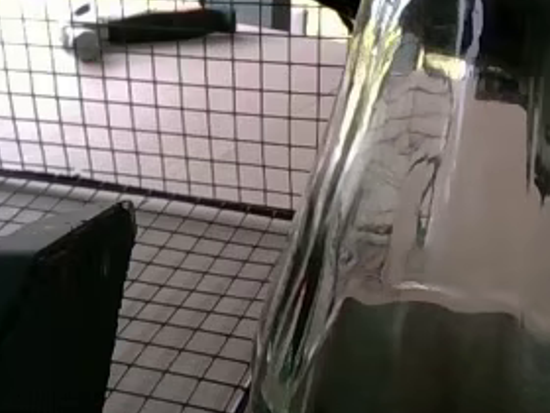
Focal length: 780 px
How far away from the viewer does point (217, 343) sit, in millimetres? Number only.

267

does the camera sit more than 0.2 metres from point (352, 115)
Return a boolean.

False

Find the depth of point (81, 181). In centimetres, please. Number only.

38.3

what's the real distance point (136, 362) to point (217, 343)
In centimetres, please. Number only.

2.7

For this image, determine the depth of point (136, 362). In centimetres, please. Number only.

25.9

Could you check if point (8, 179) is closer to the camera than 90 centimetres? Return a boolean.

True

